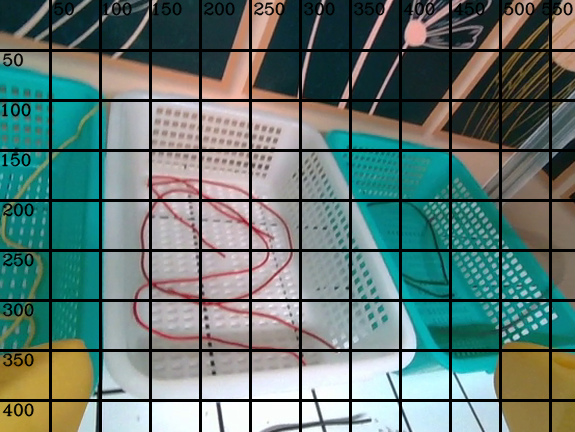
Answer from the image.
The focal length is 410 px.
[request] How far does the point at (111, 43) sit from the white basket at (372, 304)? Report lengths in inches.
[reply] Estimated: 16.1 in.
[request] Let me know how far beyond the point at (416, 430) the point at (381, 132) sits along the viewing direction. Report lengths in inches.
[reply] About 9.7 in further away.
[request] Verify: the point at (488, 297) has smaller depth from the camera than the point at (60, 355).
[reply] no
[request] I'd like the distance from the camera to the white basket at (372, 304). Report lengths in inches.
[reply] Approximately 16.3 in.
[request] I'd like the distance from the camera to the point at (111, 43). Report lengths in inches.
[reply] 18.3 in from the camera.
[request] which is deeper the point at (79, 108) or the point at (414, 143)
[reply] The point at (414, 143), I'd say.
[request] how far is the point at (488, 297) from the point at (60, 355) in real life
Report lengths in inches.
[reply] About 23.9 in apart.
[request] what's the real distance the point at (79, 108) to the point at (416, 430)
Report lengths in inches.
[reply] My estimate is 19.6 in.
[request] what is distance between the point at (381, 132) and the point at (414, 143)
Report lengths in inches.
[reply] Around 2.4 in.
